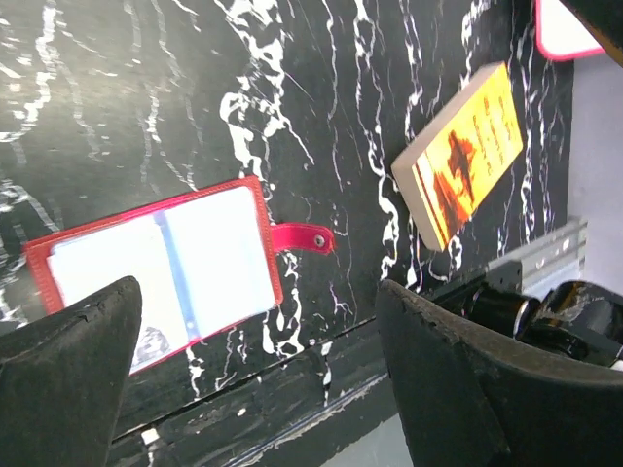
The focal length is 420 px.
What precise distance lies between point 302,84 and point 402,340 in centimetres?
25.2

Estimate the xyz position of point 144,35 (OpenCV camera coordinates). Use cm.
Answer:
(-10.2, -12.1, 24.7)

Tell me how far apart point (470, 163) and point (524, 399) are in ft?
1.35

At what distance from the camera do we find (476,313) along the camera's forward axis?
49.5 centimetres

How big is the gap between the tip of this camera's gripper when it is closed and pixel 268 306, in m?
0.18

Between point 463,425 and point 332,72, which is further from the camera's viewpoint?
point 332,72

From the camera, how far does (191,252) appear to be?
0.28m

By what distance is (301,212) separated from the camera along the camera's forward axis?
1.126 feet

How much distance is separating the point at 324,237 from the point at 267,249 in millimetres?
44

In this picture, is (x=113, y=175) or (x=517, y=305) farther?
(x=517, y=305)

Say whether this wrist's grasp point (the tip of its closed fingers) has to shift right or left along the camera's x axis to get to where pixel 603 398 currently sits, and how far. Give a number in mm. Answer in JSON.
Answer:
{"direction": "right", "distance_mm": 55}

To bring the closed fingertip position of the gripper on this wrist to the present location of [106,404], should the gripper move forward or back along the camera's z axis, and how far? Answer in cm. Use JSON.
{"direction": "back", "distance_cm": 3.7}

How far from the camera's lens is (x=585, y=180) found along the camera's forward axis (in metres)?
0.66

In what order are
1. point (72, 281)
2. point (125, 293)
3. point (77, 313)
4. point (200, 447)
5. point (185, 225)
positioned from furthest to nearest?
point (200, 447), point (185, 225), point (72, 281), point (125, 293), point (77, 313)

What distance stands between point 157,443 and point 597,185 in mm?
674

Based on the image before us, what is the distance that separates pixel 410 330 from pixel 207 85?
225mm

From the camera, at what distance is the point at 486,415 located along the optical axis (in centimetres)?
8.1

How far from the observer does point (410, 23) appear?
395 millimetres

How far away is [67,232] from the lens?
0.762 ft

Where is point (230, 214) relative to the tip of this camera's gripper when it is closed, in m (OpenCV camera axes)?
(-0.038, -0.032, 0.142)

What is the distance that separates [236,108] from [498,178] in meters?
0.32

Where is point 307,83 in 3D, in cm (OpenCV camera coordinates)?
(-0.4, -11.7, 33.0)

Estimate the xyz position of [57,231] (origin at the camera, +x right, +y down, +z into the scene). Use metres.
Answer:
(-0.148, -0.002, 0.230)

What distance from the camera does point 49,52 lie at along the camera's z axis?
0.22 m

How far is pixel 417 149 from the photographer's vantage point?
1.317 ft

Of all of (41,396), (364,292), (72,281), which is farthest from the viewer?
(364,292)

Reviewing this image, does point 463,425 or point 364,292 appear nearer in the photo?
point 463,425
